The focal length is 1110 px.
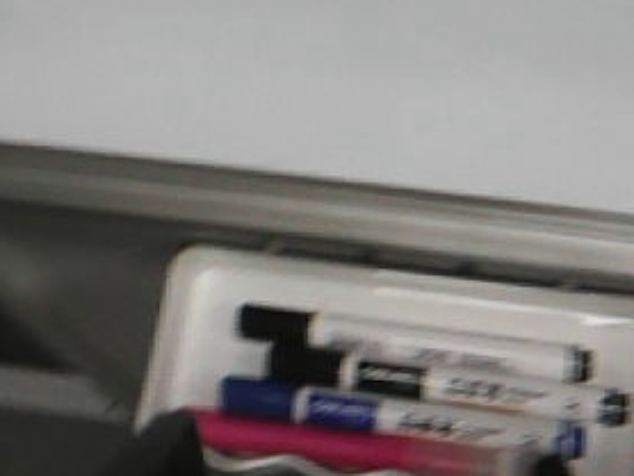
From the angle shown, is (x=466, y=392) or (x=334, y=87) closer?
(x=334, y=87)

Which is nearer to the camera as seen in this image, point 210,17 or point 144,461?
point 144,461

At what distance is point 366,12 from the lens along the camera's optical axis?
0.937 feet

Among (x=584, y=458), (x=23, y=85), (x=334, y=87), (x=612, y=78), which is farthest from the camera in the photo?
(x=584, y=458)

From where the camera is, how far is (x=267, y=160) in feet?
1.024

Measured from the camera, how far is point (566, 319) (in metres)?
0.440

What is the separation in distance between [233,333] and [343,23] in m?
0.209

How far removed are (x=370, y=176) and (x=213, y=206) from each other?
0.045 m

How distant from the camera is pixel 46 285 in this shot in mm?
547

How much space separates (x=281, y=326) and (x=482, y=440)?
93 millimetres

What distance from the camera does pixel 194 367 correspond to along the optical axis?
46.5 centimetres

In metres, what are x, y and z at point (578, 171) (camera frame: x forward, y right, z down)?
(0.290, 0.069, -0.017)

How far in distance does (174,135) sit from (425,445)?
18.1 centimetres

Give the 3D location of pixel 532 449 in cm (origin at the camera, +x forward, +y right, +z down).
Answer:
(43.1, 8.3, 8.2)

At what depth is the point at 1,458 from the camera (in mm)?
1199

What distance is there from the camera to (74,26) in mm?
308

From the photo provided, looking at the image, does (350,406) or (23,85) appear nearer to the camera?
(23,85)

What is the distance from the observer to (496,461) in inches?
17.01

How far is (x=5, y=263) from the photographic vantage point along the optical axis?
521 mm

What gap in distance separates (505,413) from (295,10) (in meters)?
0.210

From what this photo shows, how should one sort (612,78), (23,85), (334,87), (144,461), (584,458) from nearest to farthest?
(144,461)
(612,78)
(334,87)
(23,85)
(584,458)

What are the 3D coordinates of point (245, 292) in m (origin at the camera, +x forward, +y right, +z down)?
(0.468, -0.029, 0.022)
